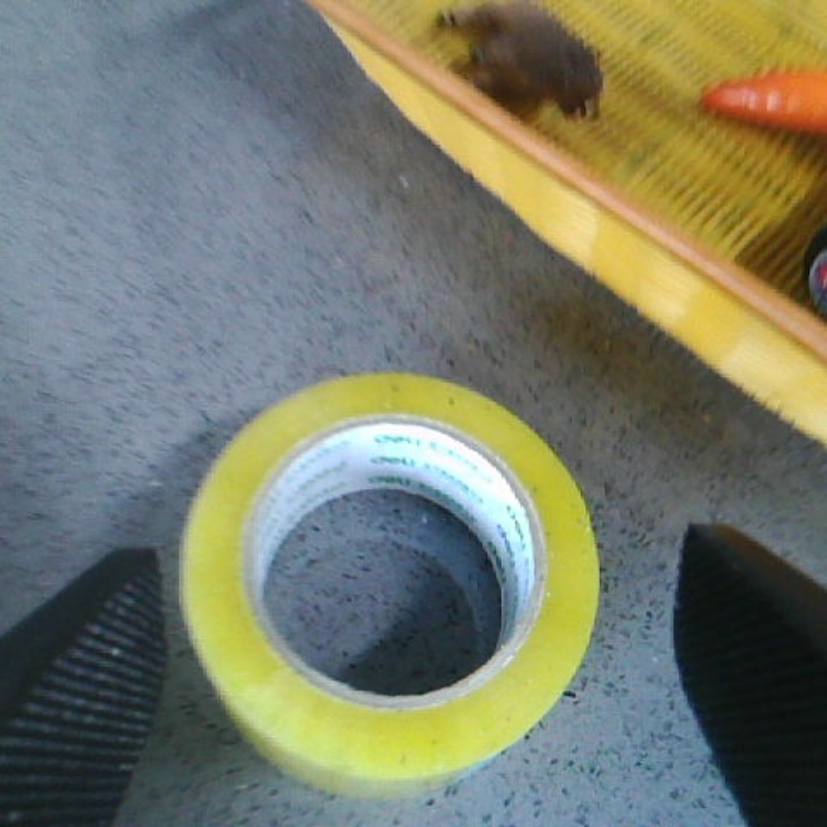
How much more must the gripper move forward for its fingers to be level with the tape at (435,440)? 12.8 centimeters
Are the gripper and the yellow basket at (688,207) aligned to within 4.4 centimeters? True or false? false
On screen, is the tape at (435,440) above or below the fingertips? above
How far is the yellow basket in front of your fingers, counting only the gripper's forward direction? 26.0 centimeters
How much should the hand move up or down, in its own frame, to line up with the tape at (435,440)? 3.1 centimeters down
